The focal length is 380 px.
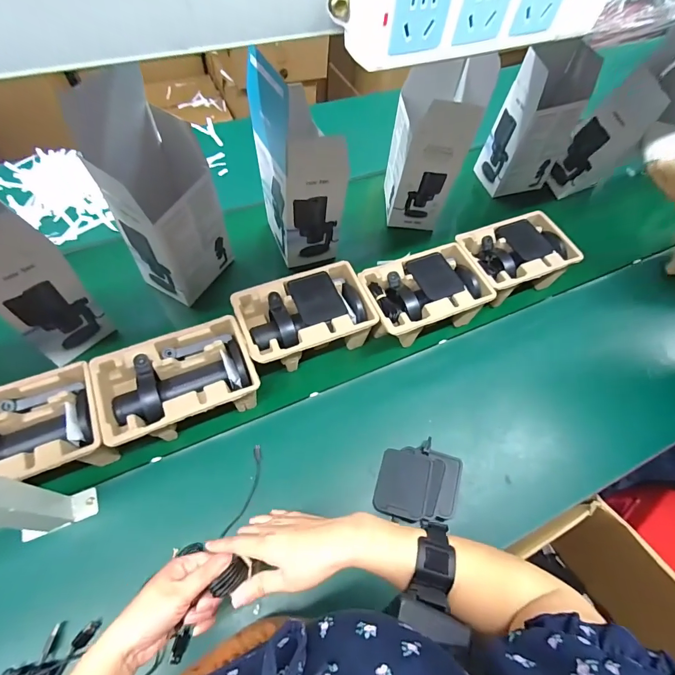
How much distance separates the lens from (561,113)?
2.803ft

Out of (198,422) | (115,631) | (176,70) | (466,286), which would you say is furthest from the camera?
(176,70)

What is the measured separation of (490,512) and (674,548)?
57.6cm

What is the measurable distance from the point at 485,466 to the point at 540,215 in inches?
21.81

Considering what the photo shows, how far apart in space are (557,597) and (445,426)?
1.161 feet

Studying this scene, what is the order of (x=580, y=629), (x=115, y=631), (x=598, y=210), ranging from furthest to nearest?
(x=598, y=210)
(x=115, y=631)
(x=580, y=629)

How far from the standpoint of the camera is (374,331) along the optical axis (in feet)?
2.488

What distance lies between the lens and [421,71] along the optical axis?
2.563 feet

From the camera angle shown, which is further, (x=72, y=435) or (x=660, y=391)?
(x=660, y=391)

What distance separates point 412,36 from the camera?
0.689 ft

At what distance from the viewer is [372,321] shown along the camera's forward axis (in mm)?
665

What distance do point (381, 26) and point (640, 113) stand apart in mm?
936

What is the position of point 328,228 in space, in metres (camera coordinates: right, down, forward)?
(-0.018, -0.222, 0.779)

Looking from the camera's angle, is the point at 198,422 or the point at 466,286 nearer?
the point at 198,422

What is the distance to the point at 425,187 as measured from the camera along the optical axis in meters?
0.827

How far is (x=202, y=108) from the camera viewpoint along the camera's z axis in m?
1.579

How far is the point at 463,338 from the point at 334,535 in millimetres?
543

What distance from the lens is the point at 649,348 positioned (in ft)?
2.865

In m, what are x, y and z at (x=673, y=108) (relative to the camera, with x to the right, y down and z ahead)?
(0.774, -0.529, 0.885)

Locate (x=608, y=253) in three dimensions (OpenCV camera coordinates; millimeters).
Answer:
(786, -245, 1112)

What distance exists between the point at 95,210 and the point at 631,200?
4.476 ft

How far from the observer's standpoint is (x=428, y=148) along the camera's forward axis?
0.744 meters

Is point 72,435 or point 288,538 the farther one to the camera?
point 72,435
